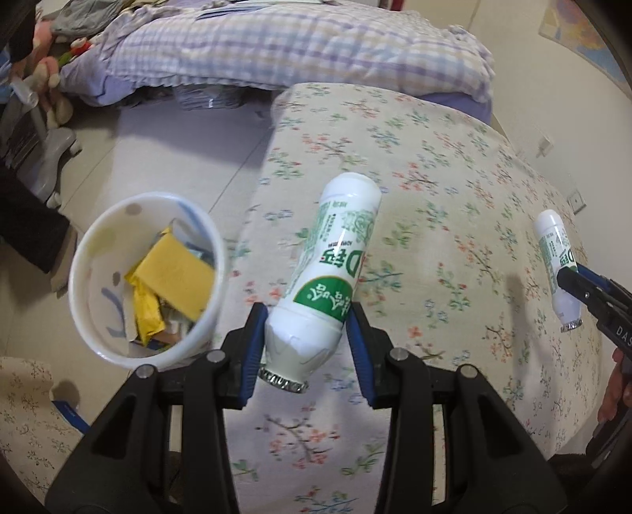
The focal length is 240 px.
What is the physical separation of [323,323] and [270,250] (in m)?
0.118

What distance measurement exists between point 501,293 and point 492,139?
32.4 cm

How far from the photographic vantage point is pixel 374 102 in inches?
12.74

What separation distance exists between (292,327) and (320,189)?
168mm

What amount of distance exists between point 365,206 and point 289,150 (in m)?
0.181

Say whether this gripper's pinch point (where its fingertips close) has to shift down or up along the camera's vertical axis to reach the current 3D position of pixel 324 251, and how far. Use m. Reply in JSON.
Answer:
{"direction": "up", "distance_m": 0.034}

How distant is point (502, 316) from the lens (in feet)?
0.625

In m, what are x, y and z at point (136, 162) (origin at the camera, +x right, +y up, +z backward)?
(-0.567, 0.290, -0.630)

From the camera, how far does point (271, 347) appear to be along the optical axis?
3.83 inches

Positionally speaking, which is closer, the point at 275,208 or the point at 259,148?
the point at 275,208

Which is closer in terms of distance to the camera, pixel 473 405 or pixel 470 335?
pixel 473 405

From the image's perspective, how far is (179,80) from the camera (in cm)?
48.7

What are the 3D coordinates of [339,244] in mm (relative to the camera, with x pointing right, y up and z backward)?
(14, 2, -107)

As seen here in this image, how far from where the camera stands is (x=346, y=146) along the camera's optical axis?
270mm

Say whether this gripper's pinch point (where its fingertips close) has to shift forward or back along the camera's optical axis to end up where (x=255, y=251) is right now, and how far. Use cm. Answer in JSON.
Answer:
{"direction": "forward", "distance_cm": 7.1}

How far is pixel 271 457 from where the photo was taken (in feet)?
0.407

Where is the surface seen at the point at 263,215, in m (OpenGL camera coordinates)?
(-0.040, 0.031, -0.219)

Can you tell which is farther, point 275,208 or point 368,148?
point 368,148

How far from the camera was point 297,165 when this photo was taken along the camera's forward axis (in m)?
0.252

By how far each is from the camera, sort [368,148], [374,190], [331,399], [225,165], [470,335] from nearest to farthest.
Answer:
[374,190]
[331,399]
[470,335]
[368,148]
[225,165]

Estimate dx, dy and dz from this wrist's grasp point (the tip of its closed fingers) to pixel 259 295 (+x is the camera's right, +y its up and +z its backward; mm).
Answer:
(-37, -1, -55)

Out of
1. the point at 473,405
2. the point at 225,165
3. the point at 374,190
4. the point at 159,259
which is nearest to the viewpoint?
the point at 473,405

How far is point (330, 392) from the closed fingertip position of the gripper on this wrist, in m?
0.072

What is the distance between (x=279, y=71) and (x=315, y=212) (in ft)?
1.327

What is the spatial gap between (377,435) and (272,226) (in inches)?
7.71

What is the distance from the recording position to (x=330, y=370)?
15.9cm

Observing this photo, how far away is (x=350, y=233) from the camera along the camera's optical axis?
108 millimetres
